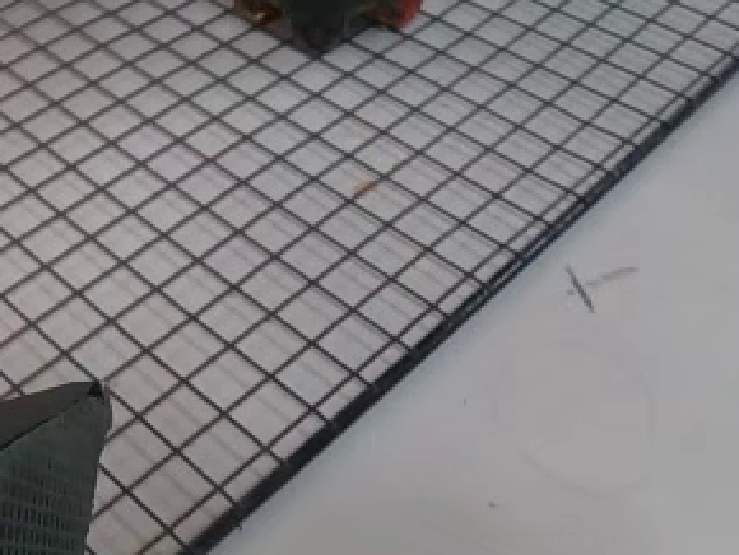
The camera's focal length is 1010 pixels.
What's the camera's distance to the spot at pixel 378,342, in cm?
21.7 cm
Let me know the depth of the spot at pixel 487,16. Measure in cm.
29.8 cm
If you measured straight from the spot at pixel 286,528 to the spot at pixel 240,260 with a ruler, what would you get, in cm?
7.1 cm
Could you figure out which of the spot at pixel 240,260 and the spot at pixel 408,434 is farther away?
the spot at pixel 240,260
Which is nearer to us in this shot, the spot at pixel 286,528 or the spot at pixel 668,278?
the spot at pixel 286,528
